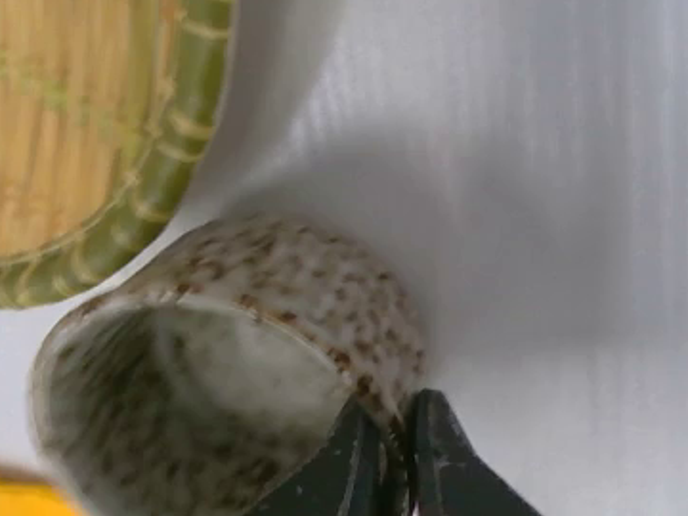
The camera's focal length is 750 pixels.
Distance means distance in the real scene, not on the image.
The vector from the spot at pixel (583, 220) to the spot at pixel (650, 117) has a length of 0.021 m.
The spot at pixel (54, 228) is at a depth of 0.162 m.
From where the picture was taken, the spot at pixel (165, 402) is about 0.167 m away.
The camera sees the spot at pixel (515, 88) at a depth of 0.123 m.
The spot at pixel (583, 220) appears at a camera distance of 0.128 m.
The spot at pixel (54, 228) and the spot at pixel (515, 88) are 0.098 m apart.
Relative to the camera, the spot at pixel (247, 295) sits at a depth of 0.123 m.
